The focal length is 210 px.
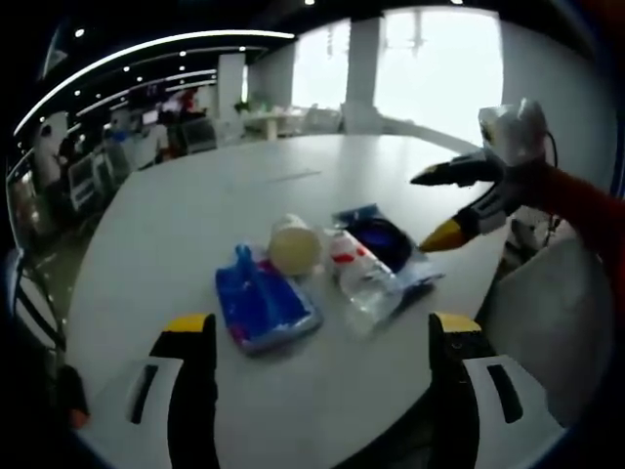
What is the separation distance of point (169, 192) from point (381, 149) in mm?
1028

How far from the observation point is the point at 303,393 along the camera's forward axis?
15.5cm

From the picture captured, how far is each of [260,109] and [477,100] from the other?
10.748 feet

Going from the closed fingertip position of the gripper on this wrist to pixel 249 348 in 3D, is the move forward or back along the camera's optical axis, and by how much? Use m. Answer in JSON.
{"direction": "forward", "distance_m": 0.054}

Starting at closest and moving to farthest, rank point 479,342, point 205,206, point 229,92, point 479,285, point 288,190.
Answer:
1. point 479,342
2. point 479,285
3. point 205,206
4. point 288,190
5. point 229,92

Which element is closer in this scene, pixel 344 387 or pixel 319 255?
pixel 344 387

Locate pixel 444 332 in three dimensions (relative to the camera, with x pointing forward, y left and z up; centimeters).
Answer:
(7.6, -5.9, -4.9)

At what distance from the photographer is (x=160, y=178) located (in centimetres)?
61.4

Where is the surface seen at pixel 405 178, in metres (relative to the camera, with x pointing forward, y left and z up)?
(0.683, -0.303, 0.182)

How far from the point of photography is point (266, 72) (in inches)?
167.58

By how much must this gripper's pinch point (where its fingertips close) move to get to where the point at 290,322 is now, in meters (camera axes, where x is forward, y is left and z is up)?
(0.079, 0.030, -0.049)

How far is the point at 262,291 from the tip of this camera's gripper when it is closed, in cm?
10.9

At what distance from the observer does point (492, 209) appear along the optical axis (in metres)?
0.147

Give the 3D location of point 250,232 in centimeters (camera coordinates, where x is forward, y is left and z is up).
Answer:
(36.8, 13.0, -0.5)

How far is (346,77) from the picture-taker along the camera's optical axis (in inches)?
106.87

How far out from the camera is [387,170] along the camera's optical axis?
0.742 metres

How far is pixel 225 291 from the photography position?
235 millimetres

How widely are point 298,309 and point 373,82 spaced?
3166 mm

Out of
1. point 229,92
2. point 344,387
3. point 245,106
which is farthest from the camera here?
point 229,92

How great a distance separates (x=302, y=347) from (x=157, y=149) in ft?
8.510

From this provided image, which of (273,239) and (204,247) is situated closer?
(273,239)

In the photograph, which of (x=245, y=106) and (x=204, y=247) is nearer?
(x=204, y=247)

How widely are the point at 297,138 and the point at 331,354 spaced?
1228 mm

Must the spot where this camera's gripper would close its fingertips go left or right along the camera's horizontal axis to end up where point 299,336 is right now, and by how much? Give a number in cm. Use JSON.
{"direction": "left", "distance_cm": 2.2}

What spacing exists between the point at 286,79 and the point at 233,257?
16.371ft

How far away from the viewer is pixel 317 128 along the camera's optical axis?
2709mm

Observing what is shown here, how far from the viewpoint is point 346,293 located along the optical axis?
25.0 cm
